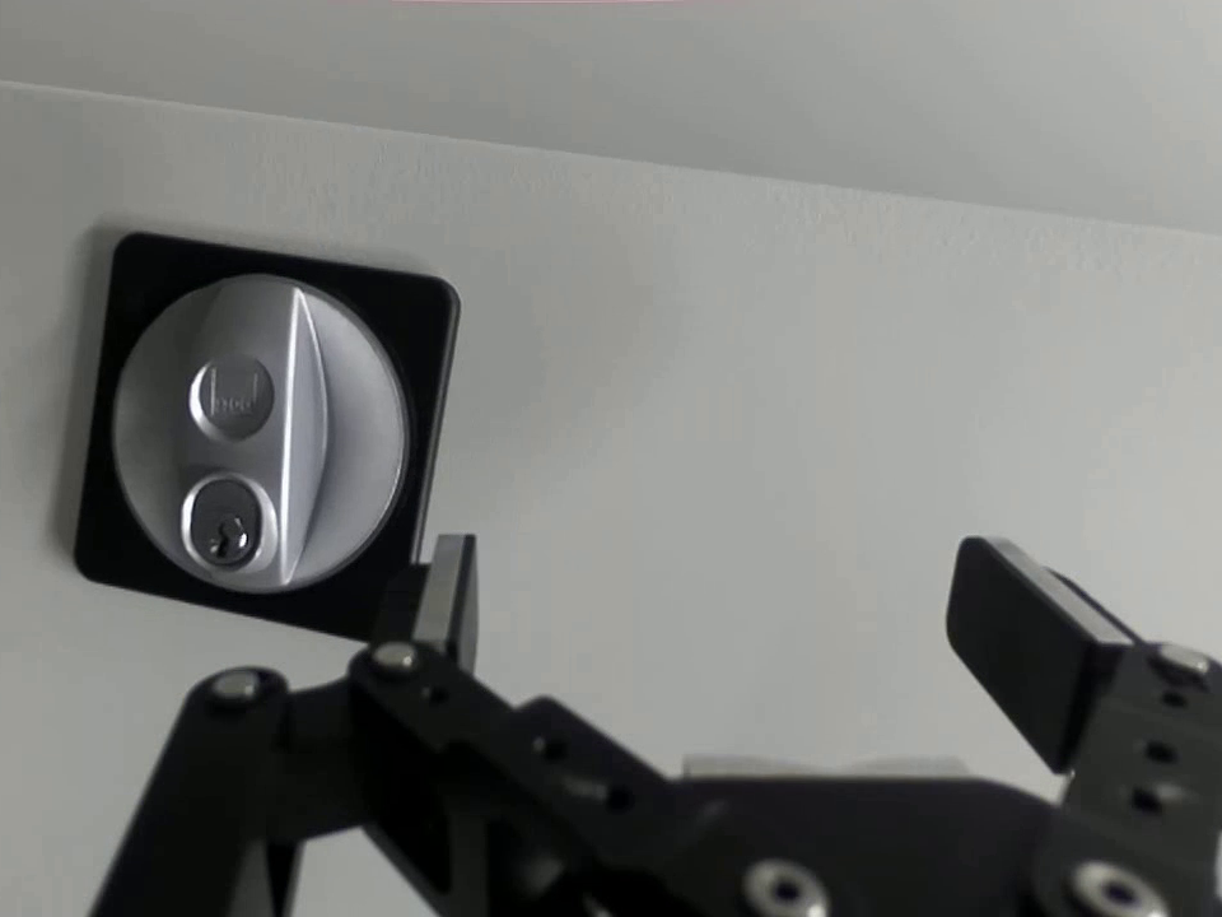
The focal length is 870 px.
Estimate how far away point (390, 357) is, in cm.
20.4
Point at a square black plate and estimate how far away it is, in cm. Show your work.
Pixel: (406, 303)
Edges: (235, 611), (290, 256)
Size in the image = √((290 - 235)² + (611 - 256)²) = 359 px
True size ≈ 8.9 cm
Distance = focal length × true size / size in the image = 870 × 8.9 / 359 = 21.6 cm
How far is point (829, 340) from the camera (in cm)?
19.8
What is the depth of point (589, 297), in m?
0.201
